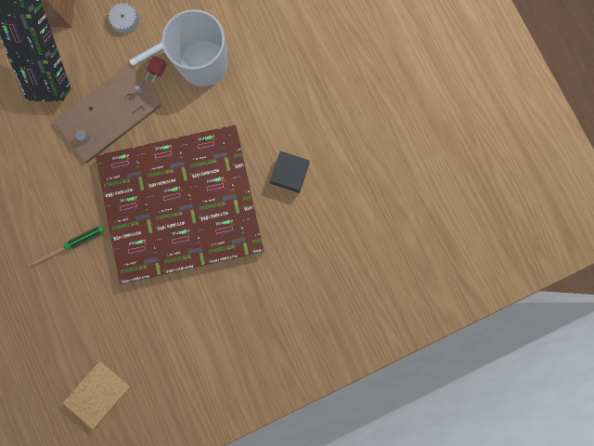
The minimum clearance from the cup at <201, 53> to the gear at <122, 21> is 3.6 in.
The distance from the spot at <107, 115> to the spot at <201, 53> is 7.7 in.
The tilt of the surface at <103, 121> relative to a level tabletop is 0 degrees.
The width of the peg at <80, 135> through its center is 0.7 in.
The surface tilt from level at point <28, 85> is 52 degrees.
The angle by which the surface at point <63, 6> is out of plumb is 0 degrees.
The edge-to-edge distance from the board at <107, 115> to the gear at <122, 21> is 2.4 in.
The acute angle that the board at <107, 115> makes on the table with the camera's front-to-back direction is 49 degrees.
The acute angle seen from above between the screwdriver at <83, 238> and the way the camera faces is 61 degrees.
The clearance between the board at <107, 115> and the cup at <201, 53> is 2.4 in.
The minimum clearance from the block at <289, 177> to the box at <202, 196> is 1.4 in.
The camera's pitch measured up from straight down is 6 degrees.
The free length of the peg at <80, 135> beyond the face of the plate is 0.7 in.
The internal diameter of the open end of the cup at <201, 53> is 3.6 in.
